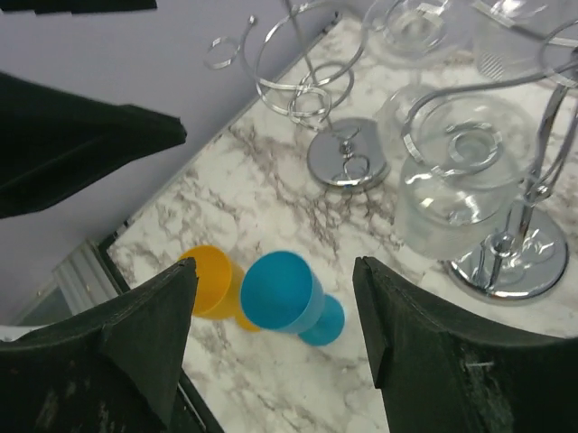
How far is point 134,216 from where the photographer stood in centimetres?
73.0

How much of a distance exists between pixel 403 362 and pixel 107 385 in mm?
71

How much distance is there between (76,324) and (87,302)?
676mm

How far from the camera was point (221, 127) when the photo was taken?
785 mm

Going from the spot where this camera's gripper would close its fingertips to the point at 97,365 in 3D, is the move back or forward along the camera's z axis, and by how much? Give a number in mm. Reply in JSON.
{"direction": "back", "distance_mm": 76}

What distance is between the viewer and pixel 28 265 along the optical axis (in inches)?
26.46

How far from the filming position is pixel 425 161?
0.184 meters

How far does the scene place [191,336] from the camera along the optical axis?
559 millimetres

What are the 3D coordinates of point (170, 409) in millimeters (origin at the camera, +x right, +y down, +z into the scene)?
(-40, 63, 115)

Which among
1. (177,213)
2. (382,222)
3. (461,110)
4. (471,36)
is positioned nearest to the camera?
(461,110)

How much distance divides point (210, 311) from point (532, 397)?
366mm

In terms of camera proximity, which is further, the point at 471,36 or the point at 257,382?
the point at 257,382

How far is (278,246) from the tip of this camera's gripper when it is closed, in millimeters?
430

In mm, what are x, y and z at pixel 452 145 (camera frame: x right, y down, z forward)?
(83, -38, 182)

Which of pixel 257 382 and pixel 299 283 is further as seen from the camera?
pixel 257 382

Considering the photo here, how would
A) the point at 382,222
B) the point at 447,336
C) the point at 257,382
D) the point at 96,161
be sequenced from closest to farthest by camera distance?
the point at 447,336, the point at 96,161, the point at 257,382, the point at 382,222

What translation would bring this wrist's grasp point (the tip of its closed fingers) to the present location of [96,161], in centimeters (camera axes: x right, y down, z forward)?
(-8.2, -4.5, 0.8)

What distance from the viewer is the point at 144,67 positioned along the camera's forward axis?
60.5cm

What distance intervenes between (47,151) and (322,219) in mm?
460

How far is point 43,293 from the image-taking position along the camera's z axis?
2.291 feet

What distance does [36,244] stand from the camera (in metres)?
0.659

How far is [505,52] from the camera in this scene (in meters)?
0.221

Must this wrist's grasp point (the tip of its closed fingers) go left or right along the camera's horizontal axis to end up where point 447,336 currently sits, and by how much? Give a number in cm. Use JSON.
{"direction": "right", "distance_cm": 3.5}

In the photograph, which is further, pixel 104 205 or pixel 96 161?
pixel 104 205

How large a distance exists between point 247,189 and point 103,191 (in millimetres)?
292

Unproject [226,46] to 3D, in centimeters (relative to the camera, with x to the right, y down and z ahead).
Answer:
(-12.8, -33.8, 68.7)

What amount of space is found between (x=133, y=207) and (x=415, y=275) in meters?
0.586
